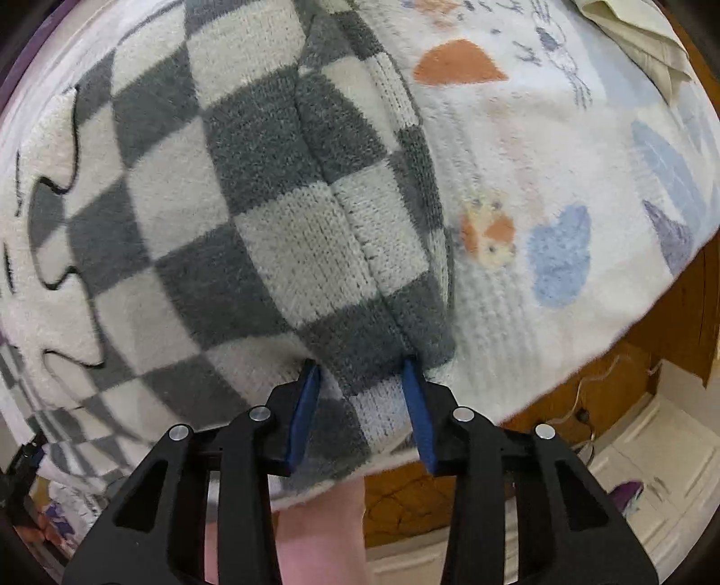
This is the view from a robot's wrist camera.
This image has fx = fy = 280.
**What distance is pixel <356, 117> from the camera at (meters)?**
approximately 0.090 m

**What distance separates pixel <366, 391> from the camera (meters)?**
approximately 0.121 m

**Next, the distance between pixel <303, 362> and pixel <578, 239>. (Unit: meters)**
approximately 0.196 m

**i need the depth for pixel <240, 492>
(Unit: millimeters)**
approximately 47 mm

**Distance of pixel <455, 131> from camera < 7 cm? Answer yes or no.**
no

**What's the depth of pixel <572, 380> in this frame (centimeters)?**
approximately 72.8 cm

